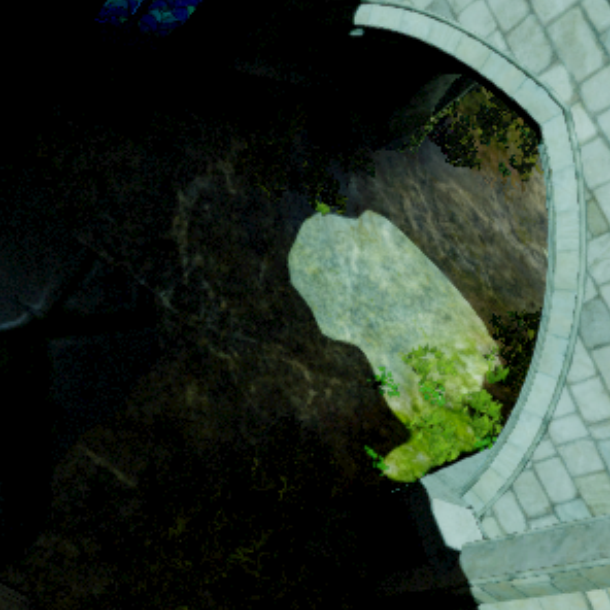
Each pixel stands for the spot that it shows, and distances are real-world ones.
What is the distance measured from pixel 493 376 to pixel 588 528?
5.75 metres

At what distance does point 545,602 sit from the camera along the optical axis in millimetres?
8491

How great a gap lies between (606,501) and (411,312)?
6.52 metres

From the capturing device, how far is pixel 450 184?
18370 mm

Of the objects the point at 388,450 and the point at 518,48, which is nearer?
the point at 518,48

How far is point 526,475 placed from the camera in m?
8.81

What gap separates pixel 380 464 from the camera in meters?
11.0

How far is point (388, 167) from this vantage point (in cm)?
1643

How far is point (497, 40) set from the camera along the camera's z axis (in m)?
8.60

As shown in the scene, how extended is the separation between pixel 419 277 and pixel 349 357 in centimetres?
338

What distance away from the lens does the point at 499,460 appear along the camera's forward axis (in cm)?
902

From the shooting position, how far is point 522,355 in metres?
14.4

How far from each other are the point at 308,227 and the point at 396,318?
104 inches

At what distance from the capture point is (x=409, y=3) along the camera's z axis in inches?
371

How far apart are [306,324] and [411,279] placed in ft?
11.5

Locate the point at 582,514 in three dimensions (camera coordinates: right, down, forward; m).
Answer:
(3.35, 2.55, 8.37)

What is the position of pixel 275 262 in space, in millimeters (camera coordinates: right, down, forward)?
(-598, -803, 12321)

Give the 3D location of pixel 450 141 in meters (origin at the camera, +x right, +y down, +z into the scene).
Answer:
(4.06, -4.68, 19.02)

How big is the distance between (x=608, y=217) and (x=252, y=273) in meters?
5.95
